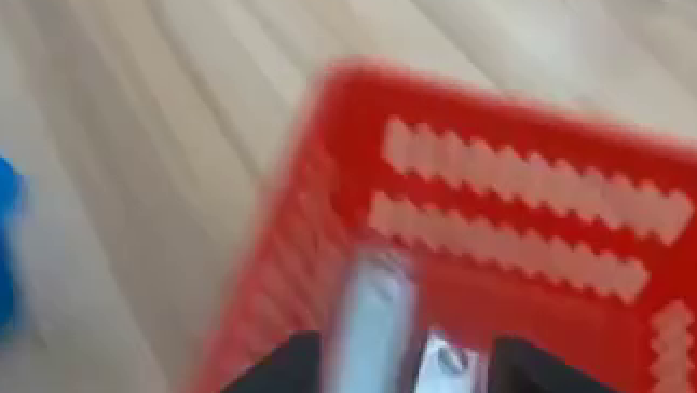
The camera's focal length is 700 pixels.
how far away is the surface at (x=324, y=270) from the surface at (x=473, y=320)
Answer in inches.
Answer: 1.9 in
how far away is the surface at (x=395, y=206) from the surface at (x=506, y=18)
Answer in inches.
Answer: 4.7 in
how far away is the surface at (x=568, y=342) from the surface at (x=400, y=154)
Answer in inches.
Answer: 2.7 in
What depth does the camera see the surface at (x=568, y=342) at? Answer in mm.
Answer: 188 mm
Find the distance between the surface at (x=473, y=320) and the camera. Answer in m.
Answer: 0.191 m
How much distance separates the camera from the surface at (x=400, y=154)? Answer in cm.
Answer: 17.9 cm
